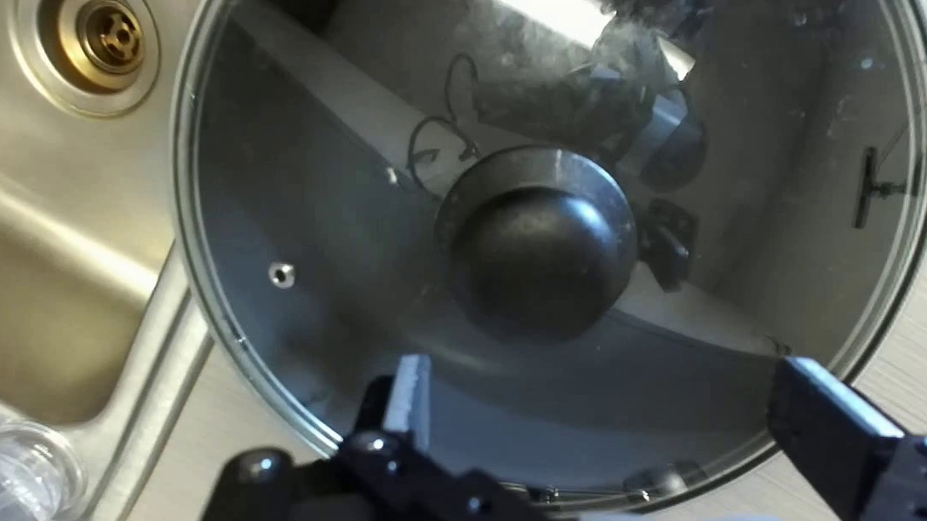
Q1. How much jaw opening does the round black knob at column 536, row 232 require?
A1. My estimate is 0.048 m.

